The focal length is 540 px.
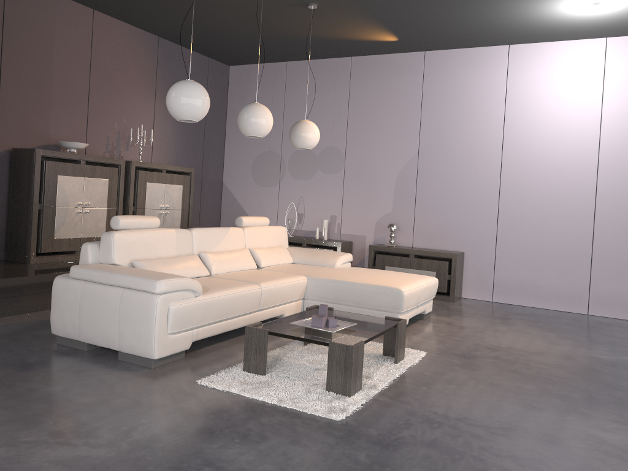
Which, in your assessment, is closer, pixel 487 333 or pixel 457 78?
pixel 487 333

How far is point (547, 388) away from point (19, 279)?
3921 mm

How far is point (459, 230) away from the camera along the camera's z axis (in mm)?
6537

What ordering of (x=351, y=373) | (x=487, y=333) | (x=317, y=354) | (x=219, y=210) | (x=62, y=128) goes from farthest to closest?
(x=219, y=210) > (x=62, y=128) > (x=487, y=333) > (x=317, y=354) > (x=351, y=373)

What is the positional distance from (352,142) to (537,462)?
209 inches

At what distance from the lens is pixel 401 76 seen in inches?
272

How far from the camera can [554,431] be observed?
2.64 meters

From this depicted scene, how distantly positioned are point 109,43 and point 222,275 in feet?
11.1

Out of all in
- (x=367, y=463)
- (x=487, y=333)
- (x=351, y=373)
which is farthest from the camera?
(x=487, y=333)

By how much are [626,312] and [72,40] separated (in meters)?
6.51

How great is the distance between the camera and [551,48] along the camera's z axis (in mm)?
6104

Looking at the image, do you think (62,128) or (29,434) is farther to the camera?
(62,128)

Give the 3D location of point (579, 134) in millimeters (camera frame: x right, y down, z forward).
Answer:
(2909, -819, 5957)

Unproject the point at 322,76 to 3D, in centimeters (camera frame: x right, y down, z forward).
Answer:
(12, -180, 743)

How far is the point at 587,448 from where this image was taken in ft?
8.11

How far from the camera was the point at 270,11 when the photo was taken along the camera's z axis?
5.69 m

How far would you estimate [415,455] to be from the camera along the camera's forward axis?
229 cm

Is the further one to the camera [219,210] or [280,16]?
[219,210]

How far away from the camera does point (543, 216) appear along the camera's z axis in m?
6.11

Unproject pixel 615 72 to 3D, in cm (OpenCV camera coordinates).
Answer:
(322, -145, 581)

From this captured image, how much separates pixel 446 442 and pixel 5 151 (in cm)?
475

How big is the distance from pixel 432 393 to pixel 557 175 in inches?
153

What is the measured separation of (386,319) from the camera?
145 inches
